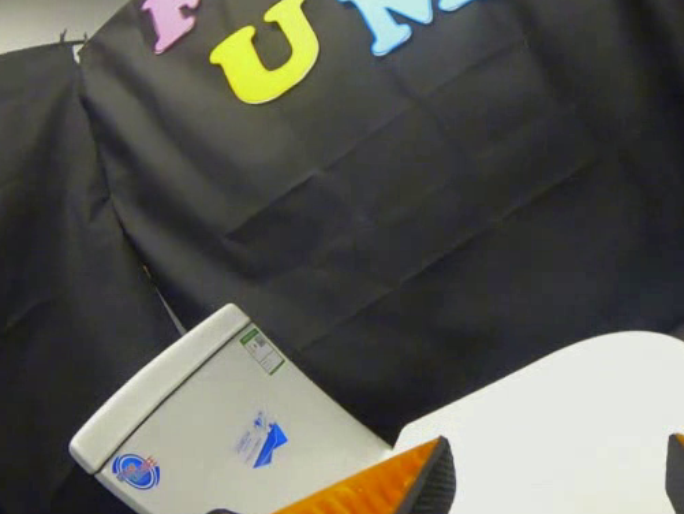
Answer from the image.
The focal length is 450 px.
1. Could you estimate how far point (202, 391) is from the camera? I need it in metres.
0.497
2. How far is point (391, 382) from where the picture was taken? I need it in metres.
1.165
3. What's the range from the camera to point (616, 122)? I need it in metres.
0.903
4. Is point (205, 204) more remote from the camera than the tank at pixel (205, 417)?
yes
